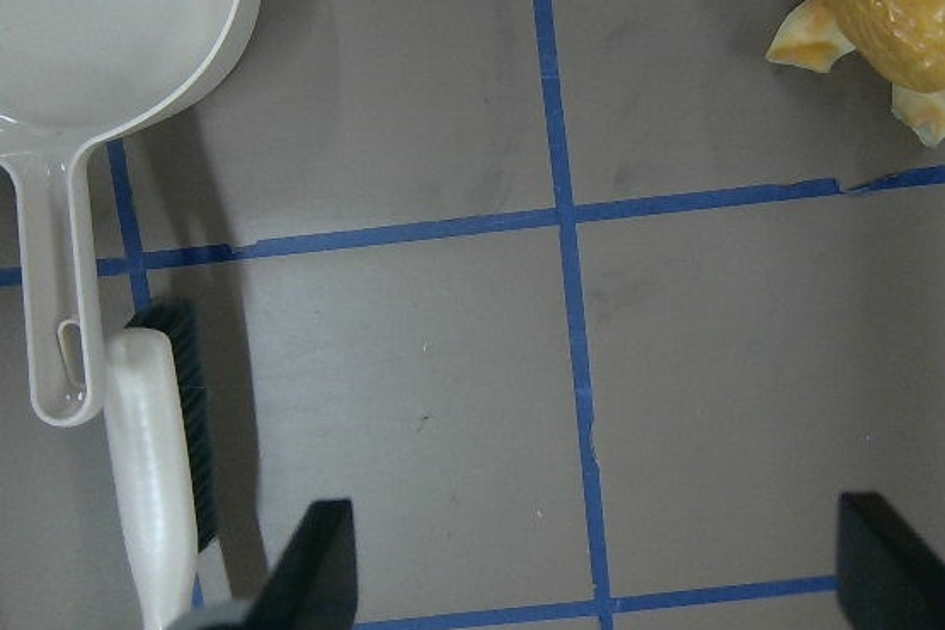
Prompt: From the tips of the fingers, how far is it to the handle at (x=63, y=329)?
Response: The handle at (x=63, y=329) sits 0.309 m from the gripper's fingertips.

